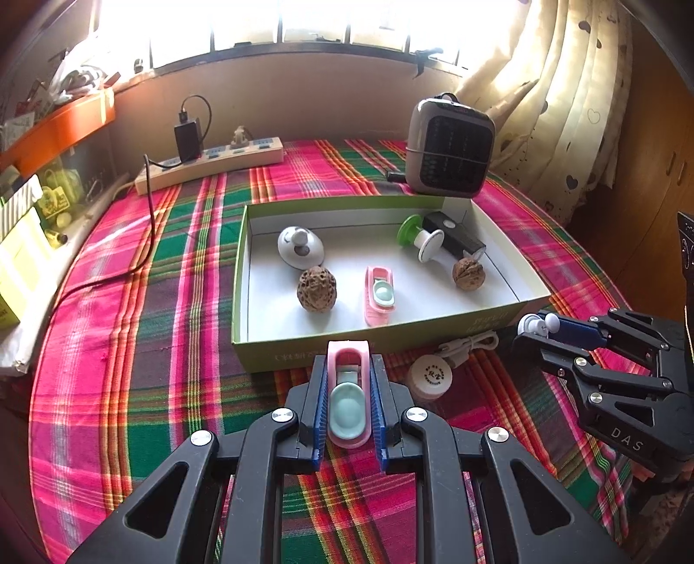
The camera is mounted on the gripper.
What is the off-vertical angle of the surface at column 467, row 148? 7 degrees
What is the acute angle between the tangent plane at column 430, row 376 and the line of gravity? 88 degrees
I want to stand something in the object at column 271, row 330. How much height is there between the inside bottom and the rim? 3.4 cm
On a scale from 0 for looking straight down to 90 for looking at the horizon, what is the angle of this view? 44 degrees
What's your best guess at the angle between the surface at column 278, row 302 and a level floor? 2 degrees
